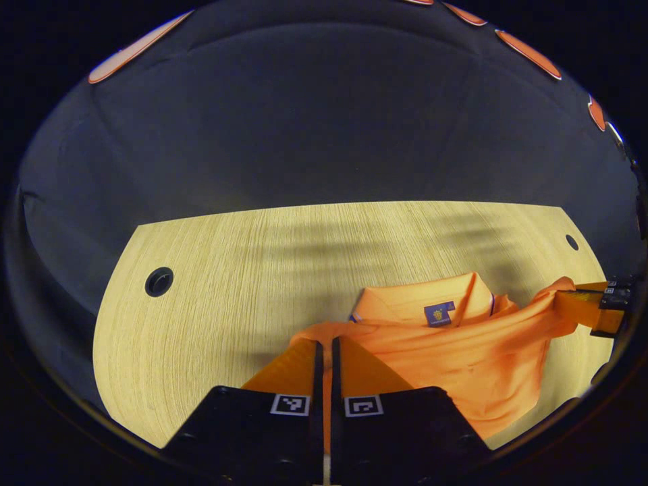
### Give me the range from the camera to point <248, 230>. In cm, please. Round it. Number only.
33

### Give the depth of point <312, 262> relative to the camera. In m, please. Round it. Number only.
0.28

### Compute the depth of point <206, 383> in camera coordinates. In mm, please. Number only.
161

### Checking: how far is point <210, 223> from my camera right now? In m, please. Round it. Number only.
0.34

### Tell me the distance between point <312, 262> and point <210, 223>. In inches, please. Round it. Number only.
8

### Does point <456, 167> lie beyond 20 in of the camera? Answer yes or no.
no

